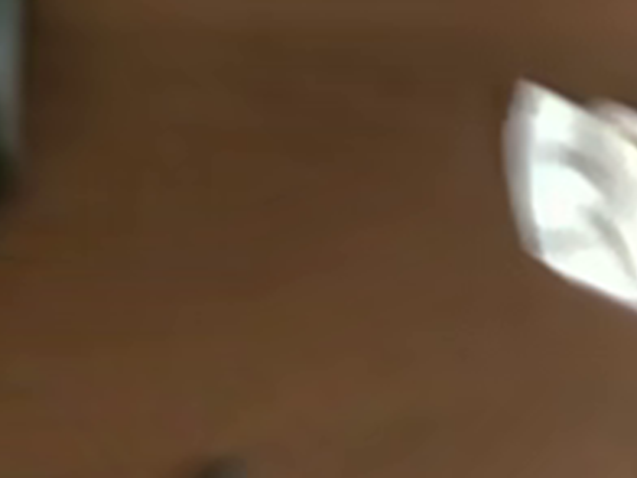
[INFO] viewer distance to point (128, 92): 22.8 inches
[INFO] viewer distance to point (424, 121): 24.0 inches
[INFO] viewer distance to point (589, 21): 25.6 inches
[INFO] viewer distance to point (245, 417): 21.5 inches
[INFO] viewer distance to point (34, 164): 22.1 inches
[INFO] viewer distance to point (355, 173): 23.3 inches
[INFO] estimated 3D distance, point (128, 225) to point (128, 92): 2.9 inches
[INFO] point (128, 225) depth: 22.1 inches
